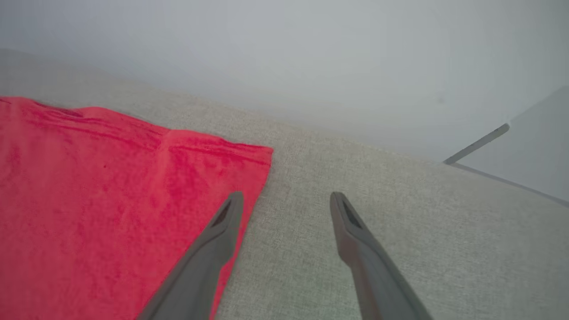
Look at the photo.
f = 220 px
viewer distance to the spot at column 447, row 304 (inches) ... 6.6
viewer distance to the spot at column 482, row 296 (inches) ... 6.7
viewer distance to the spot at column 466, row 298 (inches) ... 6.7
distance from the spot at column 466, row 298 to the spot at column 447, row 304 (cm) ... 1.8
